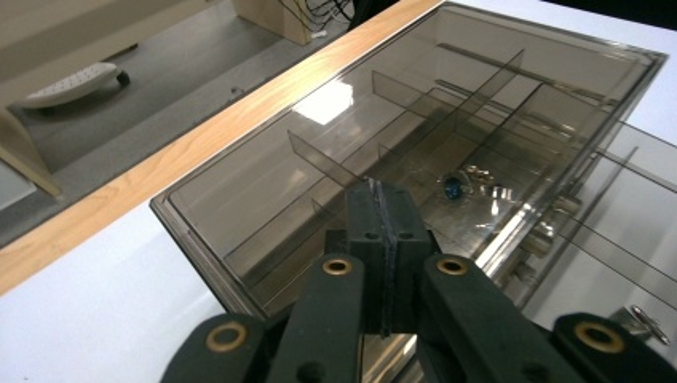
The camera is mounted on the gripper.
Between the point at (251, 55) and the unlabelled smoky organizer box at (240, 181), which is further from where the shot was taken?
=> the point at (251, 55)
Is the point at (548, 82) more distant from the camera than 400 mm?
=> no
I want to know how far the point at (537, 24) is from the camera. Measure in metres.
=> 0.210 m
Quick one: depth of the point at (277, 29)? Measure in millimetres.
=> 1678 mm
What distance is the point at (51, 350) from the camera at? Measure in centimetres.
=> 22.9 cm
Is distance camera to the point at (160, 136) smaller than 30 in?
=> no
